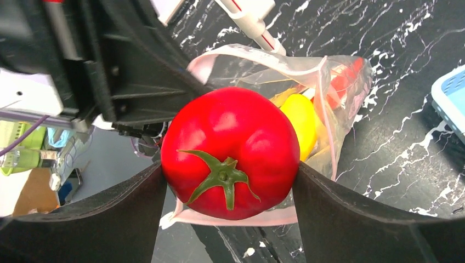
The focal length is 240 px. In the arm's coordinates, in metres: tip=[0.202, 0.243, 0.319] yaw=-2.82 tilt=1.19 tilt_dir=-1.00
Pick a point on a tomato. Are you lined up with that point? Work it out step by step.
Tomato: at (230, 153)
Spot straight below the gripper: (229, 164)
Error right in the picture ≈ 0.018 m
Error up in the picture ≈ 0.001 m
Picture right, in the arm's axes = (cos(yaw), sin(yaw)) = (cos(-2.82), sin(-2.82)) = (-0.949, -0.316)
Picture up, in the arm's axes = (-sin(yaw), cos(yaw)) = (0.316, -0.949)
Move = error right · picture right + error up · picture up = 0.018 · (-0.949, -0.316) + 0.001 · (0.316, -0.949) = (-0.017, -0.007) m
Goal = tip + move = (0.202, 0.243) + (-0.017, -0.007) = (0.185, 0.236) m
Length of the move = √((-0.017)² + (-0.007)²) = 0.018 m
Lined up (within 0.02 m)? 0.018 < 0.02, so yes
